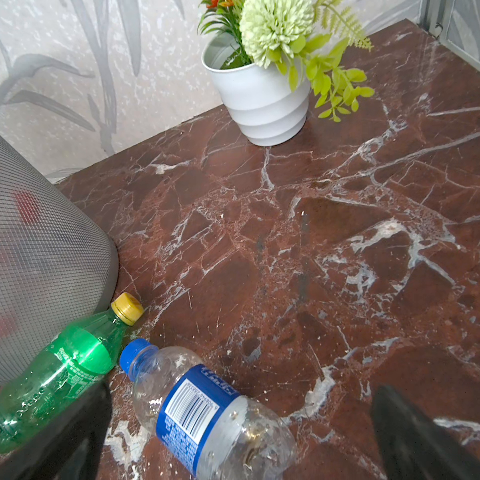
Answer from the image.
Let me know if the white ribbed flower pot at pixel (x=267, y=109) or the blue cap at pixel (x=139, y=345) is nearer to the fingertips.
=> blue cap
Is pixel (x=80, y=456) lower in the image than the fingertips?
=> yes
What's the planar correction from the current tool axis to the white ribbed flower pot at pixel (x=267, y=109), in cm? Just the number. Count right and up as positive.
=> 3.9, 7.5
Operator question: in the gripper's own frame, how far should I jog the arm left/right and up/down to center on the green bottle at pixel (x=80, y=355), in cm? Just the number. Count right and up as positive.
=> -14.2, -11.2
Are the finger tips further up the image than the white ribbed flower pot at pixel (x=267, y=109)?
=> no
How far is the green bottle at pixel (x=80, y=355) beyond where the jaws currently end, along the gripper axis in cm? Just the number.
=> 11.8
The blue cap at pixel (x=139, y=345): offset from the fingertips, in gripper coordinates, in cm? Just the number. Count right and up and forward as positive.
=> -8.5, -9.9, 11.6
